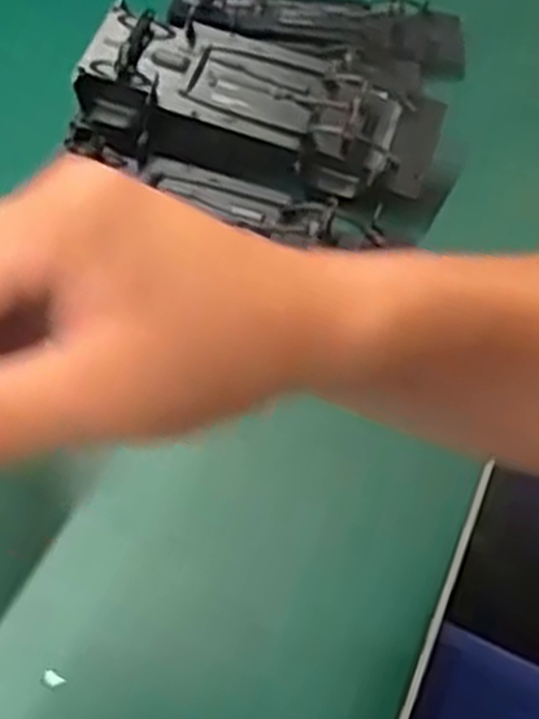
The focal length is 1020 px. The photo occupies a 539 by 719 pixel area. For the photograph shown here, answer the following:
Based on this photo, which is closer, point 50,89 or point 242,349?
point 242,349

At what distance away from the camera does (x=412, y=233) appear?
52.3 centimetres

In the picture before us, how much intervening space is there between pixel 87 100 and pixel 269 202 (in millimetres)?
121

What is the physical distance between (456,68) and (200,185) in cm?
23.4

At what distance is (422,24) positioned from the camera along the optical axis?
0.671 m

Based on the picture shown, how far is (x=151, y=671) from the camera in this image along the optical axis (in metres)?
0.353

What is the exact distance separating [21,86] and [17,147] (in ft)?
0.155

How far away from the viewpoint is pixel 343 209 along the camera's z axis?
51.6 cm

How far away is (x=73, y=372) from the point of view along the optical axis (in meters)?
0.235

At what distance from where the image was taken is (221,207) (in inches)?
20.27

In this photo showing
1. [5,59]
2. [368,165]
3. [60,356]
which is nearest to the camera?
[60,356]

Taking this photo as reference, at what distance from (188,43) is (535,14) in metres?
0.434

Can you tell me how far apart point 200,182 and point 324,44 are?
7.24 inches

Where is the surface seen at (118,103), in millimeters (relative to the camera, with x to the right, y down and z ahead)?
(-82, -140, 545)

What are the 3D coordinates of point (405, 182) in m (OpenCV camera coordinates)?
(0.071, -0.092, 0.536)

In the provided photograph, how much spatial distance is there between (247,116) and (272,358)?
0.307 metres

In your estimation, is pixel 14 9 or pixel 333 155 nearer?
pixel 333 155

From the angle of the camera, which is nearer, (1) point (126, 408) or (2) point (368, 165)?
(1) point (126, 408)

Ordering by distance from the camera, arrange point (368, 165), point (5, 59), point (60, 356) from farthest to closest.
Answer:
point (5, 59)
point (368, 165)
point (60, 356)

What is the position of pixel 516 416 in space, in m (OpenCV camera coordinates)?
(0.075, 0.017, 0.328)

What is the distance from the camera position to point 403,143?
0.546 meters

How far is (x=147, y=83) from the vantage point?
0.539 meters

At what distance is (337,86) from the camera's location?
1.823 ft
